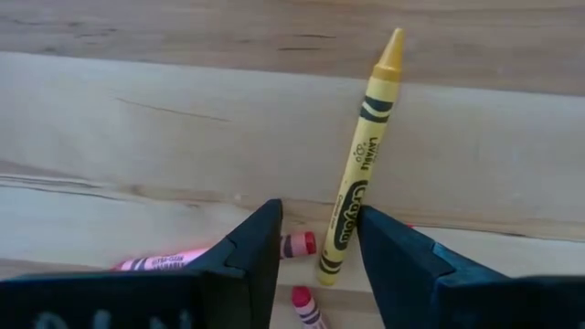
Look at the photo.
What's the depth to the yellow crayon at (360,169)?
The yellow crayon at (360,169) appears at a camera distance of 9 cm.

